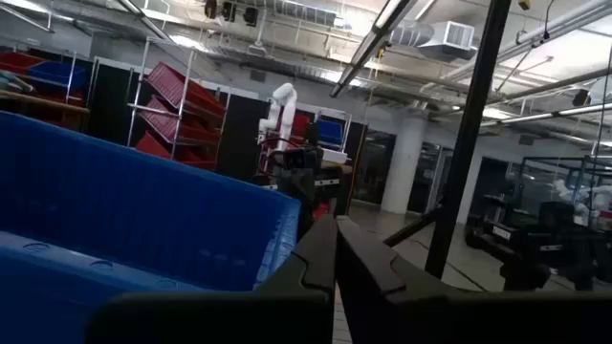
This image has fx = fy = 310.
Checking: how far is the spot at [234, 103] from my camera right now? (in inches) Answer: 158.9
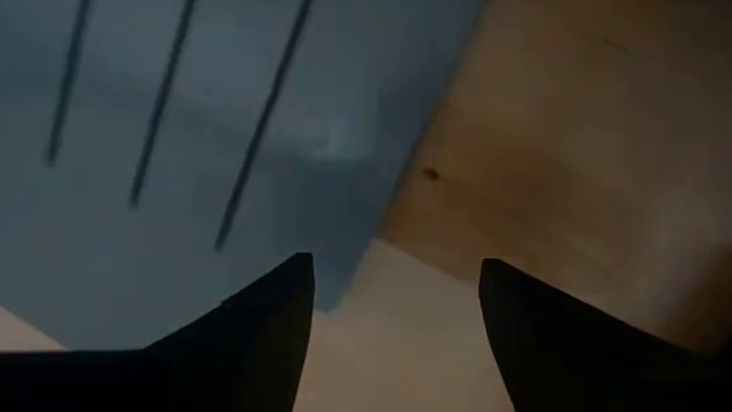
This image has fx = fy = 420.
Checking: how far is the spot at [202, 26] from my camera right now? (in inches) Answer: 4.7
